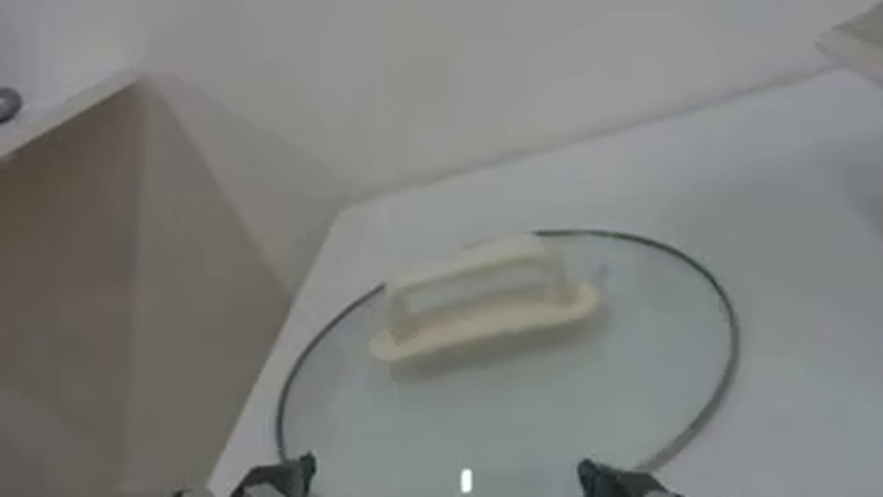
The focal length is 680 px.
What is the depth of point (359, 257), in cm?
60.4
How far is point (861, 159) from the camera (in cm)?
46.1
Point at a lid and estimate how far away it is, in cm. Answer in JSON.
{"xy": [449, 440], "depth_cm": 36.1}
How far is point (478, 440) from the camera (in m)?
0.354
